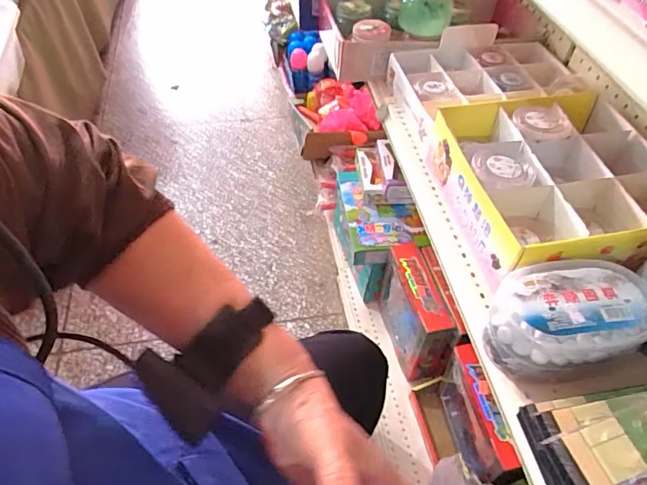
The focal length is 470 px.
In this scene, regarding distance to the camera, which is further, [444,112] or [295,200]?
[295,200]

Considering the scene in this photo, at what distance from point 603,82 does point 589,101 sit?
0.283ft

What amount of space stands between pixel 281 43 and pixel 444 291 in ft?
3.816

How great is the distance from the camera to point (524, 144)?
590 mm

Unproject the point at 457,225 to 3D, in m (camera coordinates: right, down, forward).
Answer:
(0.173, -0.022, 0.604)

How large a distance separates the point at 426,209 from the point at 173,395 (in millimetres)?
455

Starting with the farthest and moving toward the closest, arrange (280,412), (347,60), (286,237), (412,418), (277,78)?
1. (277,78)
2. (286,237)
3. (412,418)
4. (347,60)
5. (280,412)

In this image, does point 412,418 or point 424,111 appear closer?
point 424,111

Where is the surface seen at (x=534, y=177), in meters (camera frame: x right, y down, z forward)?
(0.244, -0.075, 0.542)

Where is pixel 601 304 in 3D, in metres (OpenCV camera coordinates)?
(0.267, 0.059, 0.447)

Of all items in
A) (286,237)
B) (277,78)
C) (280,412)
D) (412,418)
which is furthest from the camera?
(277,78)

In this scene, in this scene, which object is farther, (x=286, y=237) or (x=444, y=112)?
(x=286, y=237)

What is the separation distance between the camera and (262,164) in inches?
61.71

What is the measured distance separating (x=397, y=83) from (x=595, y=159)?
314mm

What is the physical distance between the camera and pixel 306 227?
1.405m

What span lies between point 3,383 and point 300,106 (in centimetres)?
139.2

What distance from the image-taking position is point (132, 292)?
0.330 metres

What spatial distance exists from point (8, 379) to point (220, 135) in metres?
1.579

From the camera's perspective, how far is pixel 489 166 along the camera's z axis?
0.557 m

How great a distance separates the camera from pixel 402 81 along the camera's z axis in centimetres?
73.8

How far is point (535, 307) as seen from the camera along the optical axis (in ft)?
1.447

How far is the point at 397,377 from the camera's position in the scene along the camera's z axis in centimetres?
94.0

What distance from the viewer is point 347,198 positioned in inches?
40.34
